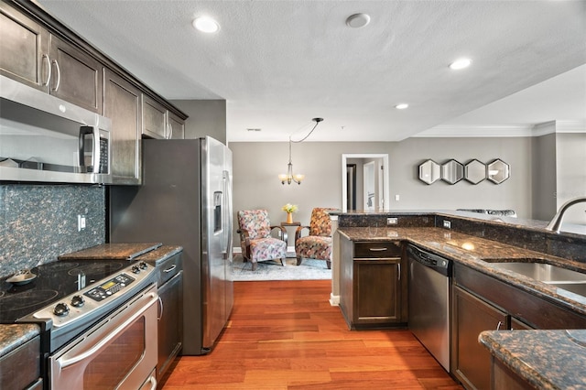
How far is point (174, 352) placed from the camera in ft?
6.70

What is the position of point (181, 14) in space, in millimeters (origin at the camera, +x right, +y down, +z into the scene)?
(-650, -1056, 1565)

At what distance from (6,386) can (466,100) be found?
13.2ft

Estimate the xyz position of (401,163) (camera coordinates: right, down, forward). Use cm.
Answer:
(236, -69, 582)

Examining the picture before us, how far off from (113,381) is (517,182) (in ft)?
23.9

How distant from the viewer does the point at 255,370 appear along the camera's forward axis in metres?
2.04

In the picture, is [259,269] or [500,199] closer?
[259,269]

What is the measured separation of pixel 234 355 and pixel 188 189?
1426 millimetres

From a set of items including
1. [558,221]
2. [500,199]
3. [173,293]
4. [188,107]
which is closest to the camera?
[558,221]

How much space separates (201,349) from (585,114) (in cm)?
657

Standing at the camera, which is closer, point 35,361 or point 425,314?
point 35,361

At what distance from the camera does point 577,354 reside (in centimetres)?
67

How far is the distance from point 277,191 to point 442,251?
4.18 meters

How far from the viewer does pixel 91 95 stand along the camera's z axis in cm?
164

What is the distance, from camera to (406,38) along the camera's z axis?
1817mm

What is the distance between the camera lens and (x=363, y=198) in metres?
7.12

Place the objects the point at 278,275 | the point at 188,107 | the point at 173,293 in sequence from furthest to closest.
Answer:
the point at 278,275
the point at 188,107
the point at 173,293

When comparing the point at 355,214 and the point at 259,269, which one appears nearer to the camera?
the point at 355,214

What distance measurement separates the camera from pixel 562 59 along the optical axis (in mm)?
2102

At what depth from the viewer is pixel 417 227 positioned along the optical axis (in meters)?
3.24

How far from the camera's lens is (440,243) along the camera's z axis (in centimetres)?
220

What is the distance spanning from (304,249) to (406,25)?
3786 mm

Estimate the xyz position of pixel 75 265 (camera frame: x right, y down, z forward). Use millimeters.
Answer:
(-1324, 432, 1632)
